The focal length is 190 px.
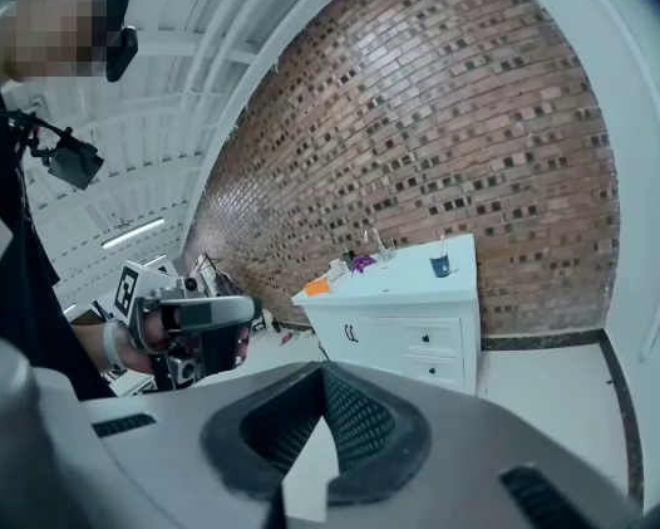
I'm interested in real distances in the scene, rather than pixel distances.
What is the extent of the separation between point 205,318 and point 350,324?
3.111 feet

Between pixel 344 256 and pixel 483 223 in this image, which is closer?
pixel 483 223

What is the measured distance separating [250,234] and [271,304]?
1.091 m

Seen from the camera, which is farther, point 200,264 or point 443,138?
point 200,264

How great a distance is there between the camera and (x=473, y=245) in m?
0.831

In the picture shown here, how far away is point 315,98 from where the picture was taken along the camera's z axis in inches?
41.27

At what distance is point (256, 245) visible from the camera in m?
2.228

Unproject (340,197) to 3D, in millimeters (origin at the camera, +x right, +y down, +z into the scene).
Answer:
(76, -463, 1286)

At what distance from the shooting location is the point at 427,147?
848mm

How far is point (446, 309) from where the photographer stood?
655 millimetres

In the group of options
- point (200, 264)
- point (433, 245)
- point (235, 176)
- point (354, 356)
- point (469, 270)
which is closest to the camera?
point (469, 270)

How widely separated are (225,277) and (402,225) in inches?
96.48

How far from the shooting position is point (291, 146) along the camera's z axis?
1332 mm

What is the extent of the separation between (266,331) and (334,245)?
213.1cm

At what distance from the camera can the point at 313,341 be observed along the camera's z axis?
83.17 inches

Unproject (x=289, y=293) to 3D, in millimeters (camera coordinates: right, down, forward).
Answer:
(-493, 348, 2240)

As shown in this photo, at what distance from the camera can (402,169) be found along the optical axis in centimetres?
97.4

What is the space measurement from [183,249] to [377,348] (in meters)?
6.464

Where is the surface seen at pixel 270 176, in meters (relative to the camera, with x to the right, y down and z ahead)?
(-0.535, -0.805, 1.604)

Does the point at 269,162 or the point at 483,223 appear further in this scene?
the point at 269,162

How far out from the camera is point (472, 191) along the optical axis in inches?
31.88

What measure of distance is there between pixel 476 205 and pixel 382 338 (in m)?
0.841

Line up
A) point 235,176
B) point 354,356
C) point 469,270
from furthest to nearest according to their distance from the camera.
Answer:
point 235,176
point 354,356
point 469,270
